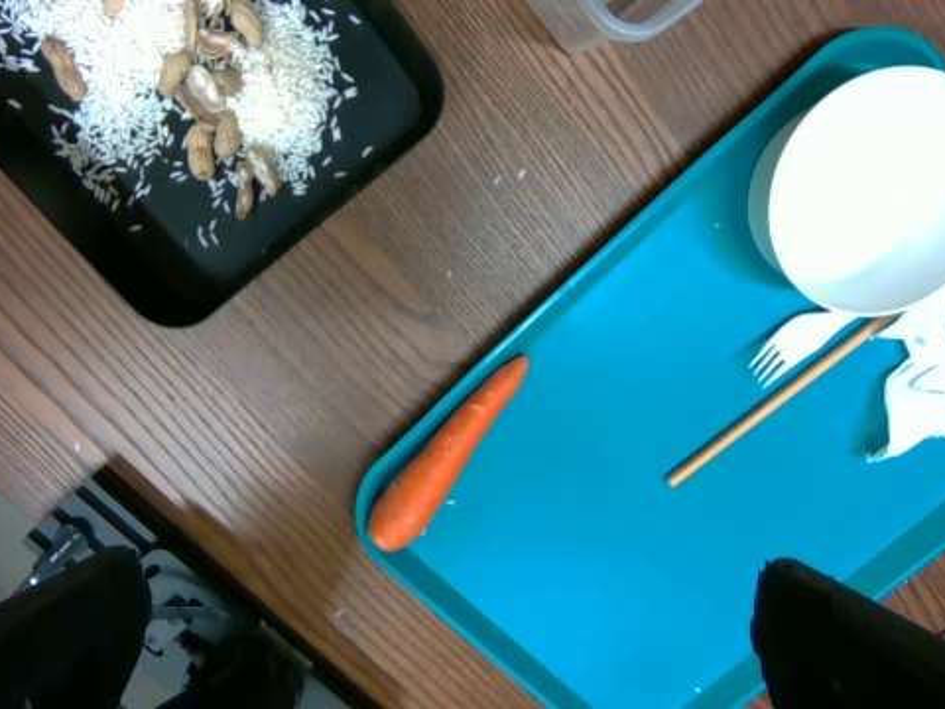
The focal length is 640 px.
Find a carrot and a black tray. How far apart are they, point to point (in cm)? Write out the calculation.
Carrot: at (408, 503), depth ≈ 36.0 cm
Black tray: at (178, 276), depth ≈ 34.3 cm
Gap in the image plane ≈ 17.5 cm
Depth gap = 36.0 − 34.3 = 1.7 cm
Distance = √(gap in the image plane² + depth gap²) = √(17.5² + 1.7²) = 17.6 cm
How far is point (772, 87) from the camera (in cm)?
34.0
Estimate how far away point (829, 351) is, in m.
0.378
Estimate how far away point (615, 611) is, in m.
0.418
